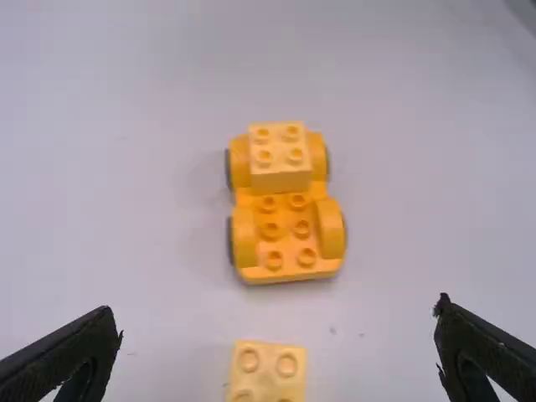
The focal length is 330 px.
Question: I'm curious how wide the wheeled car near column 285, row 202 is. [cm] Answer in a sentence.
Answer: The span of the wheeled car near column 285, row 202 from edge to edge is 5.5 centimetres.

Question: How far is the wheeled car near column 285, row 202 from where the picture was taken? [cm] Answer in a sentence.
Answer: From the viewpoint of this photo, the wheeled car near column 285, row 202 is 17.8 centimetres away.

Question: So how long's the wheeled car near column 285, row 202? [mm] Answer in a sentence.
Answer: Physically, the wheeled car near column 285, row 202 is about 88 millimetres in length.

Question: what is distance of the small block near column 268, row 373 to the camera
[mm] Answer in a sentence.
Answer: The camera is separated from the small block near column 268, row 373 by 132 millimetres.

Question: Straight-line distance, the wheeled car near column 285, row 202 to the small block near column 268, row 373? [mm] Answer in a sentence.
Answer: As the crow flies, the wheeled car near column 285, row 202 to the small block near column 268, row 373 is 84 millimetres.

